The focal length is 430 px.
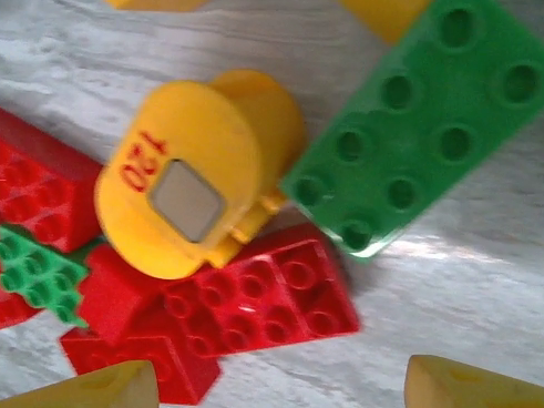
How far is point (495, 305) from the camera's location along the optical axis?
122mm

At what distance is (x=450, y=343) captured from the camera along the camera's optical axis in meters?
0.132

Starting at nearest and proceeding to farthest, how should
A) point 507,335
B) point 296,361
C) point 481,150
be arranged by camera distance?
point 481,150 → point 507,335 → point 296,361

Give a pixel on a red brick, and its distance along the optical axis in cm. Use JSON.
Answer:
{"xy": [255, 309], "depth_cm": 13.6}

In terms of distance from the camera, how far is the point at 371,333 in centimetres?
14.3

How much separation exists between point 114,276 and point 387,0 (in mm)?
111

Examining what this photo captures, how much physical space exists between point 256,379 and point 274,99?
11.4 centimetres

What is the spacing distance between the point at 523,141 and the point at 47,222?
0.156 m

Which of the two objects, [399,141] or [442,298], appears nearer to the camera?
[399,141]

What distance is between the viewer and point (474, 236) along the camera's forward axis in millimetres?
118

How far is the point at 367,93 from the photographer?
0.098 meters

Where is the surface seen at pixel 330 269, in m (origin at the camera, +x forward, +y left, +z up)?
(0.122, -0.017, -0.019)

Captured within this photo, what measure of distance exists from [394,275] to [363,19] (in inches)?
2.90

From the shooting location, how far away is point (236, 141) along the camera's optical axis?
0.337 ft

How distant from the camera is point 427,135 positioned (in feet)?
0.312

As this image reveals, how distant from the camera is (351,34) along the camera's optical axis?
0.114m

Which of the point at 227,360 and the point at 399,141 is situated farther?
the point at 227,360

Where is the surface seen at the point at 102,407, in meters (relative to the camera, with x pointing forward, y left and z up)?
(0.069, 0.027, -0.033)
